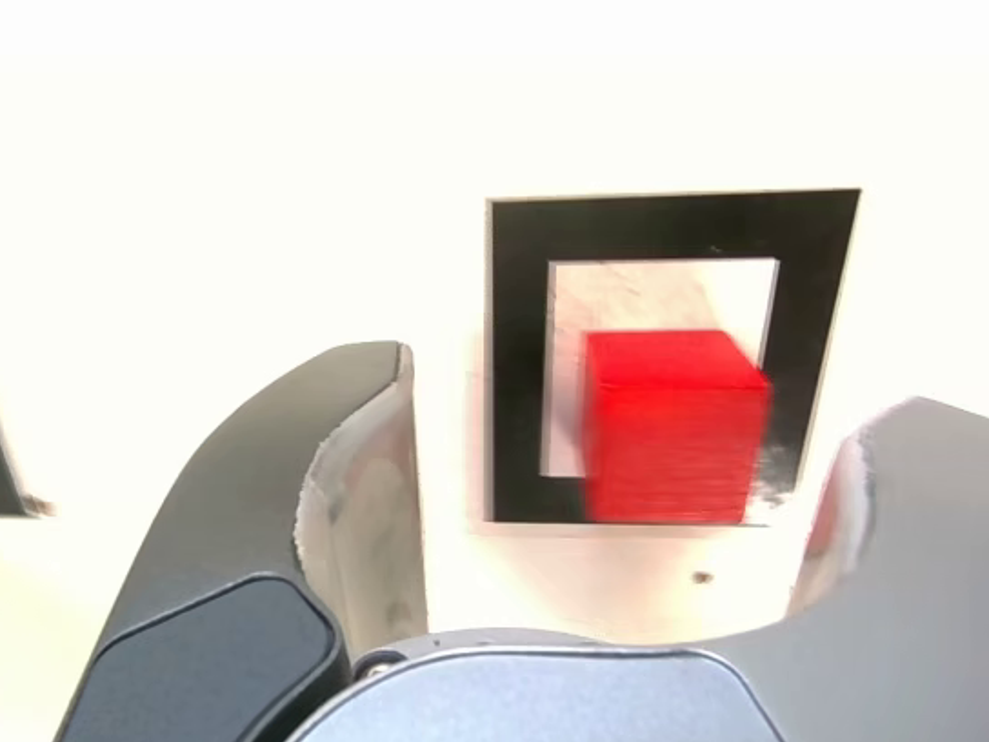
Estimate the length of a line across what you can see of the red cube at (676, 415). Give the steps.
True span ≈ 5.4 cm
Endpoints: (676, 331), (676, 522)
Span in pixels = 522 - 331 = 191 px
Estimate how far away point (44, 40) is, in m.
0.189
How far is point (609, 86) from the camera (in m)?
0.178
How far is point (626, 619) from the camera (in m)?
0.252
